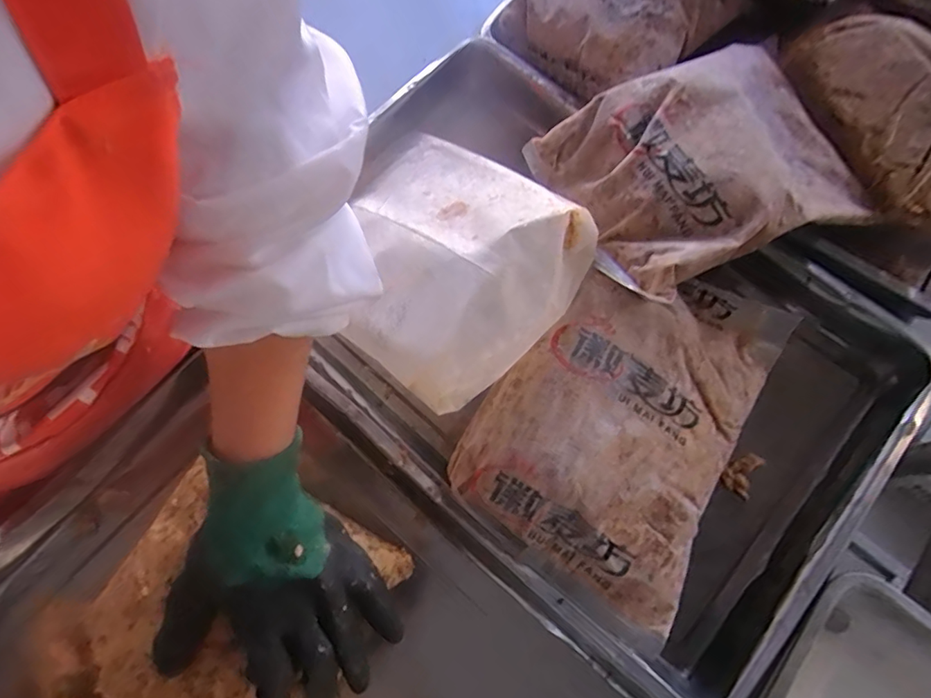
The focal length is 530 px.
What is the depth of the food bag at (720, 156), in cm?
46.7
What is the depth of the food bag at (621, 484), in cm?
43.9
